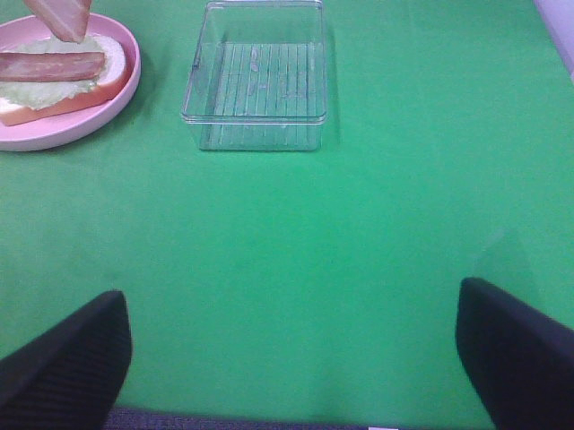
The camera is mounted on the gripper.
Approach-axis distance from fingertips to the pink plate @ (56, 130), please. Report lengths in mm. Roughly 324 mm ahead of the tips.
Left/right offset of the pink plate with respect to the end effector? Report lengths in mm. About 210 mm left, I think.
